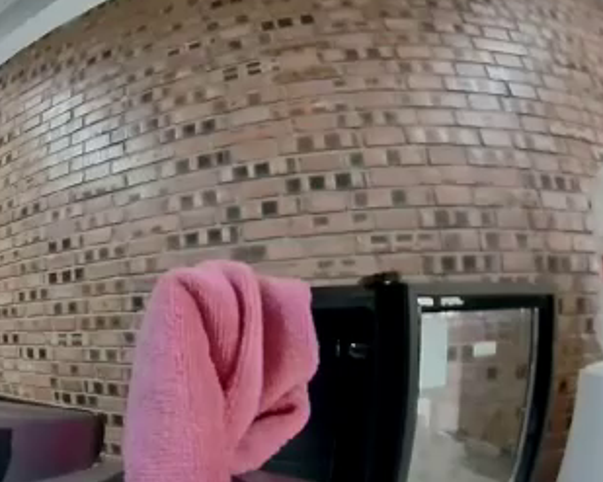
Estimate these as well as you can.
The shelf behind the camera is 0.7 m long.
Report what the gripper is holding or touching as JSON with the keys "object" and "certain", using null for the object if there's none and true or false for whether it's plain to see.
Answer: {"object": "pink cloth", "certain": false}
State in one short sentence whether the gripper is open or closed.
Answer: The gripper's fingers can't be seen clearly here, so I can't tell whether it is open or closed.
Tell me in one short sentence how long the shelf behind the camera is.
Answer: The shelf behind the camera is 0.7 m long.
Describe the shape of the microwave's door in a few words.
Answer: Roughly rectangular
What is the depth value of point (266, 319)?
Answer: 4 inches
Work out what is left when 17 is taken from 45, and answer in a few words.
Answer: Twenty-eight
